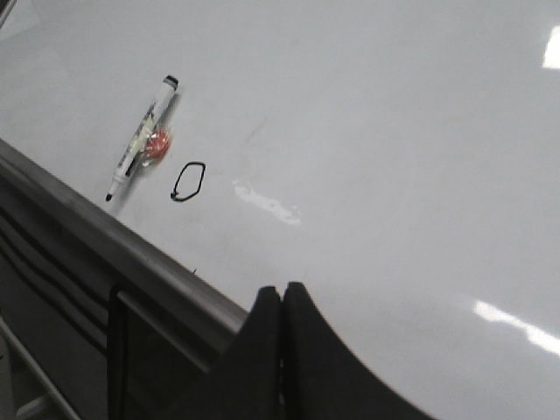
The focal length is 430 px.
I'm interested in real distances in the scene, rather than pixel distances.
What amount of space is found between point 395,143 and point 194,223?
19.1 cm

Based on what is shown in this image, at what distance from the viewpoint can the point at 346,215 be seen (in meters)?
0.33

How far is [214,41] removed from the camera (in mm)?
452

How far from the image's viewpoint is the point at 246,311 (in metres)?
0.34

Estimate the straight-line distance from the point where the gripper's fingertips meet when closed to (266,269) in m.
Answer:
0.23

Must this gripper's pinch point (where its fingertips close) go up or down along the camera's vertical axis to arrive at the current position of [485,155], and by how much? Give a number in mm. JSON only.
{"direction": "up", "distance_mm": 63}

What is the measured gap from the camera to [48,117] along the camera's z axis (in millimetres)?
555

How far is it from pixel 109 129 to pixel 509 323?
1.423ft

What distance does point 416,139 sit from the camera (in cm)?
32.0

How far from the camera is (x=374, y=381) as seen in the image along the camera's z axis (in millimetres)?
71

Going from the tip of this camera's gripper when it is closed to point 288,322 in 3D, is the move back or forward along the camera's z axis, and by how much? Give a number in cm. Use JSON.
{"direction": "back", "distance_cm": 2.5}

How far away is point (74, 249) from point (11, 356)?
2.052 feet

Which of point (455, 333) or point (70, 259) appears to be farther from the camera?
point (70, 259)

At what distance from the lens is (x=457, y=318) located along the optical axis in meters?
0.27

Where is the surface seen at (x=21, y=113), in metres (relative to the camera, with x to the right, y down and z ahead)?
(-0.357, -0.119, 0.589)

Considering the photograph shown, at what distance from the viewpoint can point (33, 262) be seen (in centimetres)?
66.3

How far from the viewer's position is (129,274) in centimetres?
43.8

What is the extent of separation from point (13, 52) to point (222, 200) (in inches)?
19.31

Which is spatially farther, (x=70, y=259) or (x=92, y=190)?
(x=70, y=259)

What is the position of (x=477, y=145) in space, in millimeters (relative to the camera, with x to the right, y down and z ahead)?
(134, -38, 299)

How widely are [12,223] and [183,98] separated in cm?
42.8

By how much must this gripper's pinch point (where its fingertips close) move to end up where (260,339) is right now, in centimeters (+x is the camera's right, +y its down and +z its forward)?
(-0.5, -0.4, -3.3)

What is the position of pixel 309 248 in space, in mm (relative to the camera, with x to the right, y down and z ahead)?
(20, 38, 334)

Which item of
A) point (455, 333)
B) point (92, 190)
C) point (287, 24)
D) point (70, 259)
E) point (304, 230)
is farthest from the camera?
point (70, 259)

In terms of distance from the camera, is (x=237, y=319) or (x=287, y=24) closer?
(x=237, y=319)

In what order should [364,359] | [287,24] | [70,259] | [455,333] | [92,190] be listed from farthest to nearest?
[70,259] → [92,190] → [287,24] → [364,359] → [455,333]
